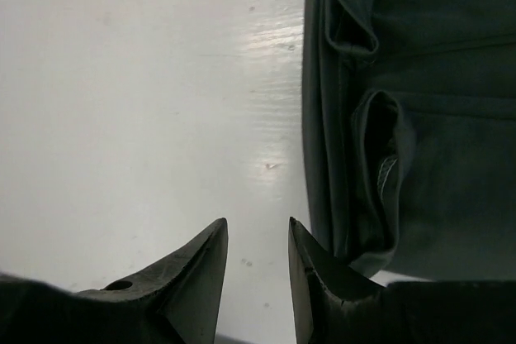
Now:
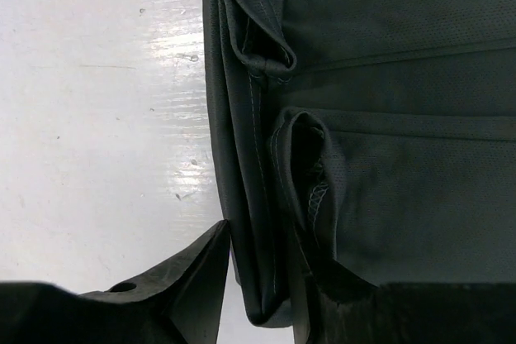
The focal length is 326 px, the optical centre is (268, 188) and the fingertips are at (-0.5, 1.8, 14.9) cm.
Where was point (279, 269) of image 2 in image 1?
[351, 229]
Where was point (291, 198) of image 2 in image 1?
[361, 166]
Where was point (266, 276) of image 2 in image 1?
[339, 235]
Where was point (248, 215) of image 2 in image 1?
[328, 181]
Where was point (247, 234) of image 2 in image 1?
[326, 197]
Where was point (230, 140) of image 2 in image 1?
[318, 116]
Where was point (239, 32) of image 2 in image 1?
[333, 22]
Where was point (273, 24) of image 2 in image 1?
[363, 14]
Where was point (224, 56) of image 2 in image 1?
[318, 44]
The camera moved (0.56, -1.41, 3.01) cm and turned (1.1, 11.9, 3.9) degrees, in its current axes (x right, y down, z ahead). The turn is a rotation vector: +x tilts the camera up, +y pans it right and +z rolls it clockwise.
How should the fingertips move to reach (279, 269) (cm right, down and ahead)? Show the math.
Same point in image 1: (351, 229)
Lens distortion: small
Without the rotation = (351, 229) rotated by (-1.1, -11.9, -3.9) degrees = (284, 231)
Parallax in y = 231 - 269 = -38 px
Pixels from centre = 231 - 188 = 43 px
Depth = (focal length * move down - pixels from centre * move ahead) / parallax = (326 * (-1.41) - 43 * 3.01) / (-38) = (-459.66 - 129.43) / (-38) = -589.09 / (-38) = 15.5 cm
Right of the camera = (x - centre x) * depth / focal length = (279 - 268) * 15.5 / 326 = 0.5 cm
Down from the camera = (y - centre y) * depth / focal length = (269 - 188) * 15.5 / 326 = 3.9 cm
Offset = (right, down, depth) - fingertips = (0.5, 3.9, 15.5) - (-0.5, 1.8, 14.9) = (1.0, 2.1, 0.6) cm
If I closed now, would that point be between the fingertips? maybe
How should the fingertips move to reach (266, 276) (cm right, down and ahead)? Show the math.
Same point in image 1: (339, 235)
Lens distortion: small
Without the rotation = (339, 235) rotated by (-1.1, -11.9, -3.9) degrees = (274, 238)
Parallax in y = 238 - 276 = -38 px
Pixels from centre = 238 - 188 = 50 px
Depth = (focal length * move down - pixels from centre * move ahead) / parallax = (326 * (-1.41) - 50 * 3.01) / (-38) = (-459.66 - 150.5) / (-38) = -610.16 / (-38) = 16.1 cm
Right of the camera = (x - centre x) * depth / focal length = (266 - 268) * 16.1 / 326 = -0.1 cm
Down from the camera = (y - centre y) * depth / focal length = (276 - 188) * 16.1 / 326 = 4.3 cm
Offset = (right, down, depth) - fingertips = (-0.1, 4.3, 16.1) - (-0.5, 1.8, 14.9) = (0.4, 2.5, 1.2) cm
If I closed now, would that point be between the fingertips? no
